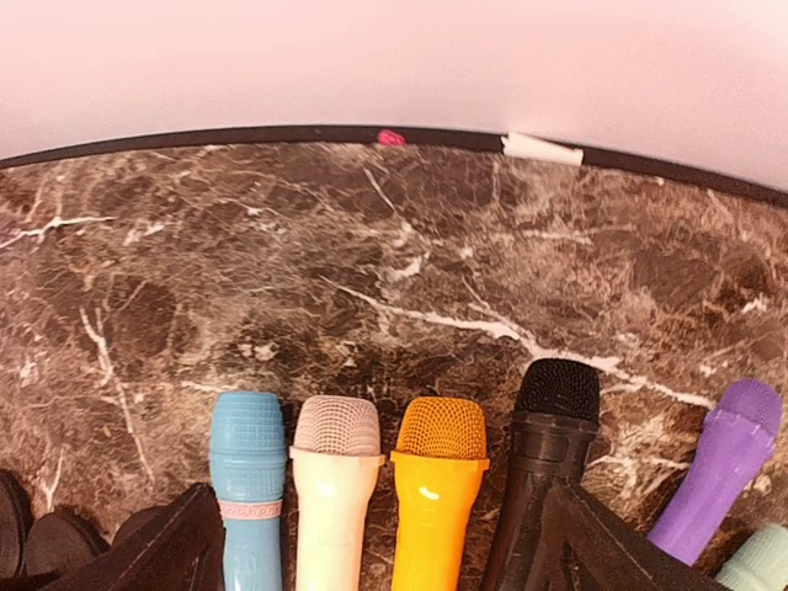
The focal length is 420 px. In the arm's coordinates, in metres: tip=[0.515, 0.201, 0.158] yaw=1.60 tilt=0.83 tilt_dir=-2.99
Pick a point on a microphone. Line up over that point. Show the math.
Microphone: pixel (438, 458)
Going straight down, the gripper lands at: (413, 485)
Gap right in the picture ≈ 0.012 m
Gap up in the picture ≈ 0.013 m
Picture right, in the arm's axes = (cos(yaw), sin(yaw)) = (cos(1.60), sin(1.60)) = (-0.029, 1.000)
Picture up, in the arm's axes = (-sin(yaw), cos(yaw)) = (-1.000, -0.029)
Move = gap right · picture right + gap up · picture up = 0.012 · (-0.029, 1.000) + 0.013 · (-1.000, -0.029) = (-0.013, 0.012) m
Target = tip + move = (0.515, 0.201) + (-0.013, 0.012) = (0.502, 0.213) m
Length of the move = √((-0.013)² + 0.012²) = 0.018 m
Already lined up (within 0.02 m)? 0.018 < 0.02, so yes
